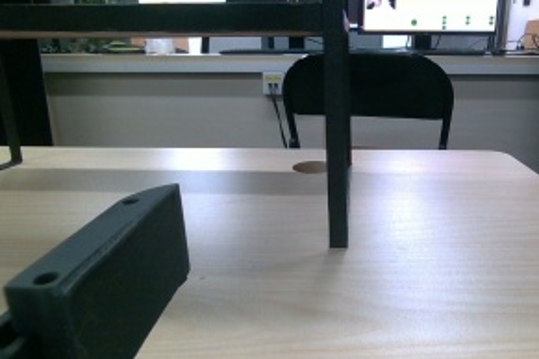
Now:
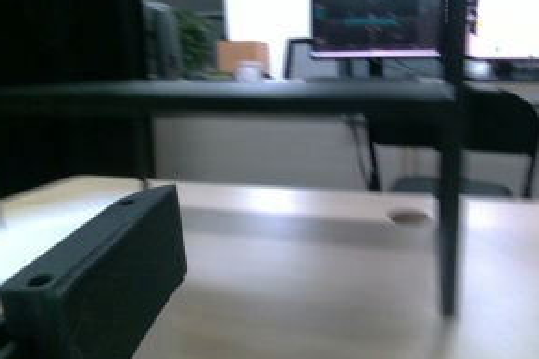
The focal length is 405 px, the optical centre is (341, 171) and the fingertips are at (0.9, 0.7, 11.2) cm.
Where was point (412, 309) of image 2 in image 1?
[309, 243]
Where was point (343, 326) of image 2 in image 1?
[243, 261]
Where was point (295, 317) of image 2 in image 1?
[193, 257]
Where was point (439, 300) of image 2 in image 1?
[328, 233]
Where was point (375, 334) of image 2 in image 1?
[268, 266]
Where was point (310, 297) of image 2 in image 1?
[211, 238]
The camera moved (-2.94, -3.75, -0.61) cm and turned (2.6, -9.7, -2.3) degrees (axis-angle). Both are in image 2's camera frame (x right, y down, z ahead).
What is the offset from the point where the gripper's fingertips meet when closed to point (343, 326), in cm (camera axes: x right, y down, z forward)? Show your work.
In image 1: (243, 261)
Lens distortion: small
Without the rotation = (243, 261) rotated by (-2.6, 9.7, 2.3) degrees = (309, 275)
Parallax in y = 275 - 326 = -51 px
Pixels from centre = 275 - 171 = 104 px
Depth = (focal length · move down - pixels from centre · move ahead) / parallax = (405 · (-3.75) - 104 · (-0.61)) / (-51) = (-1518.75 - (-63.44)) / (-51) = -1455.31 / (-51) = 28.5 cm
Right of the camera = (x - centre x) · depth / focal length = (343 - 341) · 28.5 / 405 = 0.1 cm
Down from the camera = (y - centre y) · depth / focal length = (326 - 171) · 28.5 / 405 = 10.9 cm
Offset = (right, down, depth) - fingertips = (0.1, 10.9, 28.5) - (0.9, 0.7, 11.2) = (-0.8, 10.2, 17.3) cm
Would closing now pinch that exact spot? no
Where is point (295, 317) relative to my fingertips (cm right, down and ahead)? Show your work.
In image 1: (193, 257)
Lens distortion: small
Without the rotation = (193, 257) rotated by (-2.6, 9.7, 2.3) degrees = (262, 268)
Parallax in y = 268 - 317 = -49 px
Pixels from centre = 268 - 171 = 97 px
Depth = (focal length · move down - pixels from centre · move ahead) / parallax = (405 · (-3.75) - 97 · (-0.61)) / (-49) = (-1518.75 - (-59.17)) / (-49) = -1459.58 / (-49) = 29.8 cm
Right of the camera = (x - centre x) · depth / focal length = (295 - 341) · 29.8 / 405 = -3.4 cm
Down from the camera = (y - centre y) · depth / focal length = (317 - 171) · 29.8 / 405 = 10.7 cm
Offset = (right, down, depth) - fingertips = (-3.4, 10.7, 29.8) - (0.9, 0.7, 11.2) = (-4.3, 10.0, 18.6) cm
Would closing now pinch that exact spot? no
